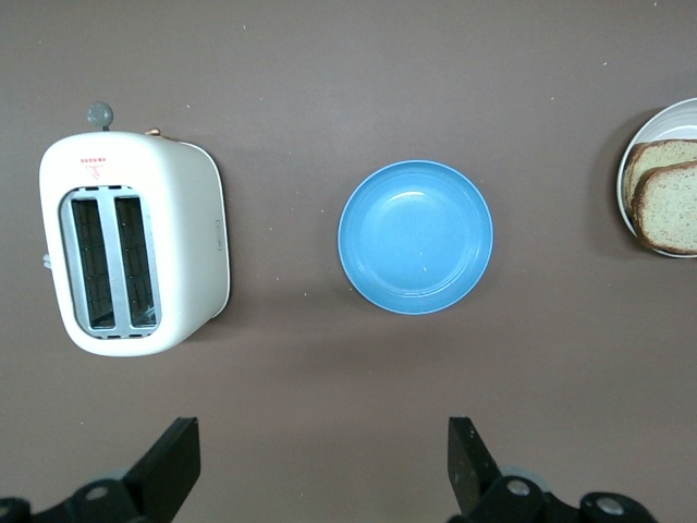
Looking through the camera, point (180, 446) is about 134 millimetres away.
The distance between the lens and point (671, 268) is 569 millimetres.
Of point (203, 314) and point (420, 202), the camera is closer to point (203, 314).
Point (255, 41) appears at a camera distance of 520 millimetres.
